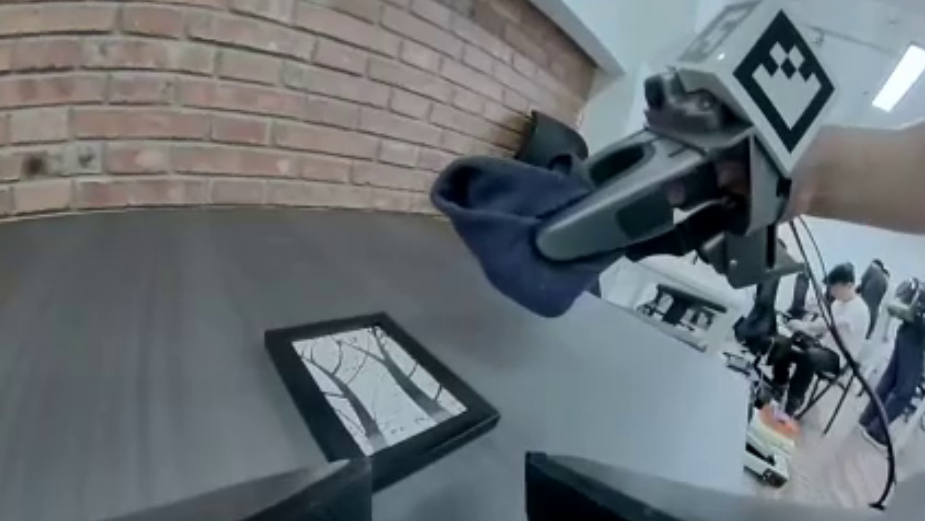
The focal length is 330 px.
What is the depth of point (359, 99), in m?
0.626
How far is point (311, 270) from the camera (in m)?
0.387
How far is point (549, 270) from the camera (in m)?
0.193
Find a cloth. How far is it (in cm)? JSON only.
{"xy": [497, 202], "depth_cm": 18.1}
